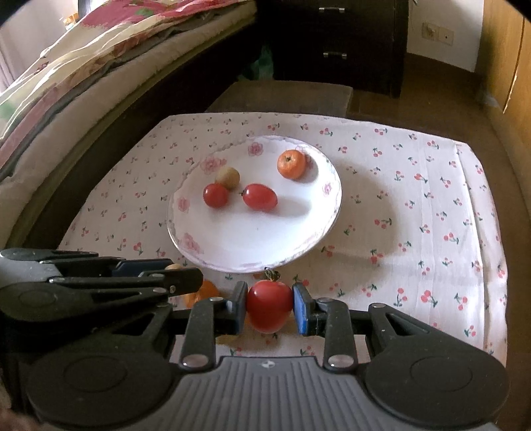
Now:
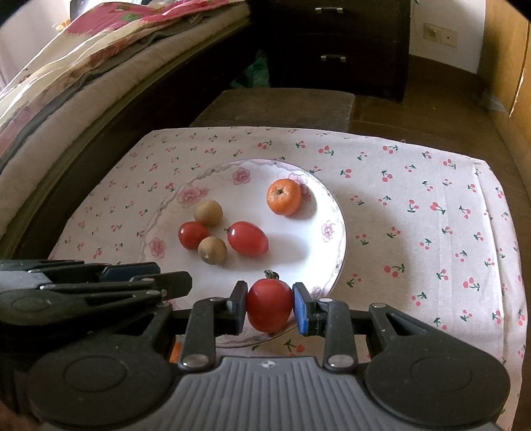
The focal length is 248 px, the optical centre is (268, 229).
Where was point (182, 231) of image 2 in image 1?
[206, 191]
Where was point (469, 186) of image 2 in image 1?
[450, 163]
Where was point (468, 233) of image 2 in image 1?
[448, 198]
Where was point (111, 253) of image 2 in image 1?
[135, 216]
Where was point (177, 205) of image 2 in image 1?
[199, 172]
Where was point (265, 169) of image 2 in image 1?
[275, 143]
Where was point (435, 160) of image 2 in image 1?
[420, 141]
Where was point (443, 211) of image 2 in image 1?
[425, 181]
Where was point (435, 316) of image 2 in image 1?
[418, 259]
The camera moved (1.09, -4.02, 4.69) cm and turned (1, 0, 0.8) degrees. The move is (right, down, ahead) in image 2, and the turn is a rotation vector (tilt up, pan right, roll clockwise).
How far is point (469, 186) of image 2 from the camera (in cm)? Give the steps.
Match in image 1: (450, 163)
Lens distortion: too large to triangulate
Depth by eye: about 21.9 cm
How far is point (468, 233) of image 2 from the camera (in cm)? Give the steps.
Match in image 1: (448, 198)
Lens distortion: too large to triangulate
Depth by eye: about 19.2 cm
